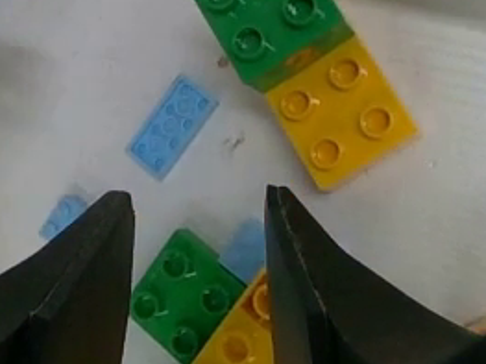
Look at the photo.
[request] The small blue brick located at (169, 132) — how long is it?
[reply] 3 centimetres
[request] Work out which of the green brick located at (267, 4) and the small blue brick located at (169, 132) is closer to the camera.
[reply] The green brick
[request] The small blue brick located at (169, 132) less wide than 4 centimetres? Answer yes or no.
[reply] Yes
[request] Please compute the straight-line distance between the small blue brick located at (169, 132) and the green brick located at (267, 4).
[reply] 6 centimetres
